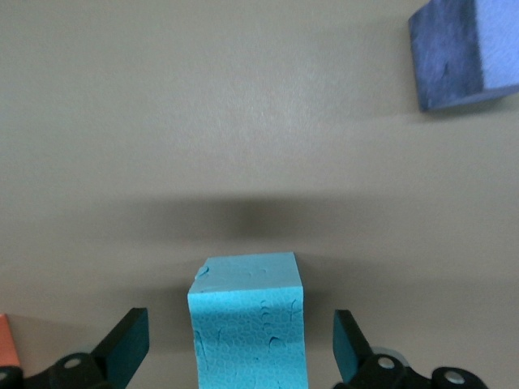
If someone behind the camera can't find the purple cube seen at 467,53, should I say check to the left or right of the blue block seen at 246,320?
right
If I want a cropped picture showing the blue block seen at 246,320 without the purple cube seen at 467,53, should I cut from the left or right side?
right
